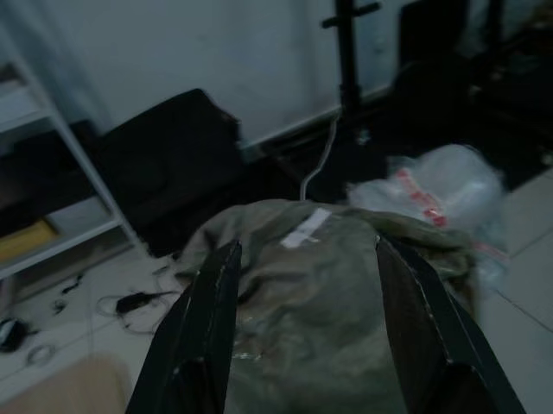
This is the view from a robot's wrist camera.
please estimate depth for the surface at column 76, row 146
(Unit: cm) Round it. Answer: 109cm
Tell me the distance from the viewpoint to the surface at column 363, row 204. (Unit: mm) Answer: 1008mm
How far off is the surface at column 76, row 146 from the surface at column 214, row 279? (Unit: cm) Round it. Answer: 119cm
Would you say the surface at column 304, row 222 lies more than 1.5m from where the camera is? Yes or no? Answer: No
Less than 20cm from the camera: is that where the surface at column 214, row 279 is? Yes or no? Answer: Yes
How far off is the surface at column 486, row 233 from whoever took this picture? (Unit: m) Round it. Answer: 1.06m
